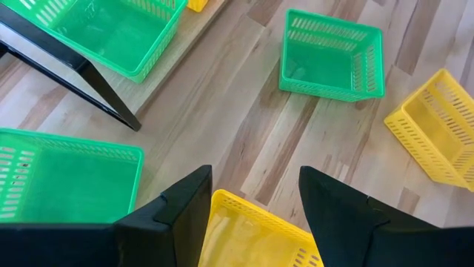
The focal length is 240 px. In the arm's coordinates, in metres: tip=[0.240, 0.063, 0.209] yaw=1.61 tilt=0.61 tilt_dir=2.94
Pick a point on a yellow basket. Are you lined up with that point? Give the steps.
Yellow basket: pixel (430, 122)
Going straight down, the gripper lands at: (224, 187)
Offset right in the picture ≈ 0.358 m
Offset up in the picture ≈ 0.109 m
Picture right, in the arm's axes = (cos(yaw), sin(yaw)) = (cos(1.61), sin(1.61)) = (-0.039, 0.999)
Picture up, in the arm's axes = (-sin(yaw), cos(yaw)) = (-0.999, -0.039)
Move = offset right × picture right + offset up × picture up = 0.358 × (-0.039, 0.999) + 0.109 × (-0.999, -0.039) = (-0.123, 0.353) m
New position = tip + move = (0.240, 0.063) + (-0.123, 0.353) = (0.117, 0.416) m
Distance to move = √((-0.123)² + 0.353²) = 0.374 m
Lined up (within 0.02 m)? 0.374 ≥ 0.02, so no
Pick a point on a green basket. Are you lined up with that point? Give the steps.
Green basket: pixel (331, 56)
Going straight down, the gripper lands at: (224, 187)
Offset right in the picture ≈ 0.183 m
Offset up in the picture ≈ 0.215 m
Picture right, in the arm's axes = (cos(yaw), sin(yaw)) = (cos(1.61), sin(1.61)) = (-0.039, 0.999)
Picture up, in the arm's axes = (-sin(yaw), cos(yaw)) = (-0.999, -0.039)
Move = offset right × picture right + offset up × picture up = 0.183 × (-0.039, 0.999) + 0.215 × (-0.999, -0.039) = (-0.222, 0.174) m
New position = tip + move = (0.240, 0.063) + (-0.222, 0.174) = (0.018, 0.237) m
Distance to move = √((-0.222)² + 0.174²) = 0.282 m
Lined up (within 0.02 m)? 0.282 ≥ 0.02, so no
